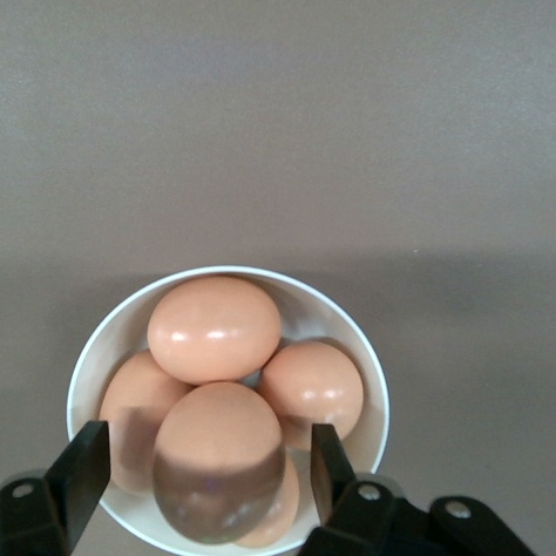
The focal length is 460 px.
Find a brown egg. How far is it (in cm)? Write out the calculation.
Location: (215, 327)
Edges: (148, 336), (280, 321)
Apparent span = sqrt((280 - 148)**2 + (336 - 321)**2) = 133 px
True span ~ 5.0 cm
Distance from the camera = focal length * true span / apparent span = 460 * 5.0 / 133 = 17.3 cm
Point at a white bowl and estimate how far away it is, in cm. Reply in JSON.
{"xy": [312, 316], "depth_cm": 18.8}
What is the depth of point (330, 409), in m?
0.165
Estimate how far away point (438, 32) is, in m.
0.186
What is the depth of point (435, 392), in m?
0.218
